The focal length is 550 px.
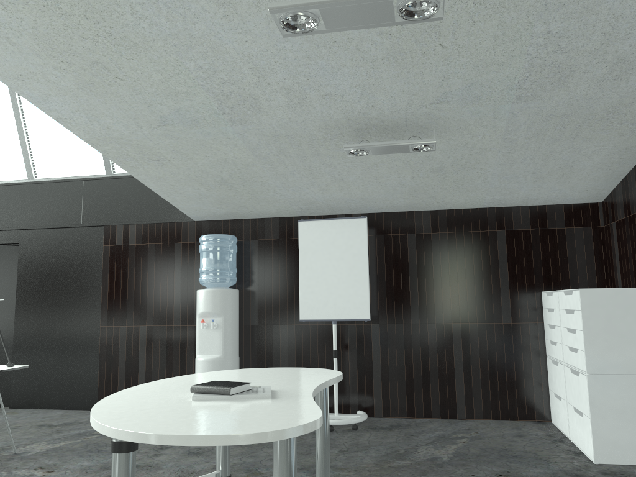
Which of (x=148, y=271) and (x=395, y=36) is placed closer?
(x=395, y=36)

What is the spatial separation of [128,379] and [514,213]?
428 cm

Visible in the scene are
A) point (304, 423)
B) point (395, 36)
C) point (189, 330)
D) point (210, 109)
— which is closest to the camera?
point (304, 423)

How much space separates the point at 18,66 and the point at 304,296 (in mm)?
2992

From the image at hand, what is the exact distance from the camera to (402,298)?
536 cm

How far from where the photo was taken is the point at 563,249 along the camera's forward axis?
513cm

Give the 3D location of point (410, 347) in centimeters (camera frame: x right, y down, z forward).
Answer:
(89, 105, 530)

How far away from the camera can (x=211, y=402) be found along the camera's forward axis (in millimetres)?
2053

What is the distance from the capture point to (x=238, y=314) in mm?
5385

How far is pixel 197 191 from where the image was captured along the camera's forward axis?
16.4 ft

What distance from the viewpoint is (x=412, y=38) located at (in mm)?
2819

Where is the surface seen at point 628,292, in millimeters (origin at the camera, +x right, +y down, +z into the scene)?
(2120, 371, 3764)

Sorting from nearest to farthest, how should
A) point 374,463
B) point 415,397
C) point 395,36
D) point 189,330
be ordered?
point 395,36 < point 374,463 < point 415,397 < point 189,330

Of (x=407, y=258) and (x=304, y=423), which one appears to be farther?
(x=407, y=258)

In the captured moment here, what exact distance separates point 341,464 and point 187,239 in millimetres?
3016

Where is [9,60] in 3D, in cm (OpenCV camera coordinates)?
(-170, -98, 304)

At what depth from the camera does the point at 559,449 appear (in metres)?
4.09

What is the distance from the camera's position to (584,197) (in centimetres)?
501

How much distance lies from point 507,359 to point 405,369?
0.94m

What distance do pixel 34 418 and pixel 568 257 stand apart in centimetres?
542

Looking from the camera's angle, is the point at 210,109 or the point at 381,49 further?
the point at 210,109

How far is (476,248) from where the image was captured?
528cm

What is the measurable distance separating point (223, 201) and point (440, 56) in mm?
2847
